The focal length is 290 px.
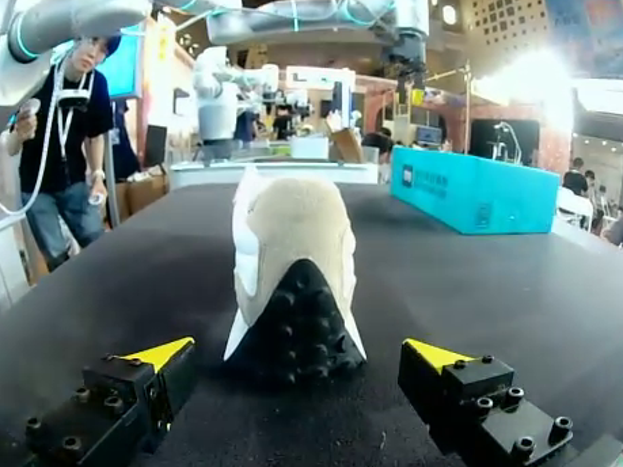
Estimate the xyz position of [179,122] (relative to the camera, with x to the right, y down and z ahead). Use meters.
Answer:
(-2.550, -2.187, 4.865)

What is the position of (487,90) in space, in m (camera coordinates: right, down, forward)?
(3.548, -2.865, 4.381)

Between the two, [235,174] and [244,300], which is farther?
[235,174]

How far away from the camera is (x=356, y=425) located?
0.132 m

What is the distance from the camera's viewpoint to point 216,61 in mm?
1321

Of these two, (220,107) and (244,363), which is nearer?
(244,363)

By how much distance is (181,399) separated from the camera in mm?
92

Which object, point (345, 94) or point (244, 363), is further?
point (345, 94)

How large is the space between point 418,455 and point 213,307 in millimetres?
202

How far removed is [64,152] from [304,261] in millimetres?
1292

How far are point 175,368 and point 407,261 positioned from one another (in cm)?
31.6

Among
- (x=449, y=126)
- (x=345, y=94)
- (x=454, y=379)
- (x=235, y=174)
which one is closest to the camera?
(x=454, y=379)

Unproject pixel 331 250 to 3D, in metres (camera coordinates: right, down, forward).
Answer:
(0.010, 0.008, 0.143)

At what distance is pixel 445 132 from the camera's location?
5594 millimetres

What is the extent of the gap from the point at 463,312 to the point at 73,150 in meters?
1.419

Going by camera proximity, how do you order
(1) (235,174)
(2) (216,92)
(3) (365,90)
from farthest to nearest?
(3) (365,90), (2) (216,92), (1) (235,174)

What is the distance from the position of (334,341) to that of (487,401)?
0.333ft

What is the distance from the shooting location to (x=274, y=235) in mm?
139

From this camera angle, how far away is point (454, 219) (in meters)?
0.499

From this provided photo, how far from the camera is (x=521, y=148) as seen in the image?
403.6 cm

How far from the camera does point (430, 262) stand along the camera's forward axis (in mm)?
352

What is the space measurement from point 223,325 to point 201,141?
7.089ft

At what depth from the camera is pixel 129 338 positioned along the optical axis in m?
0.183
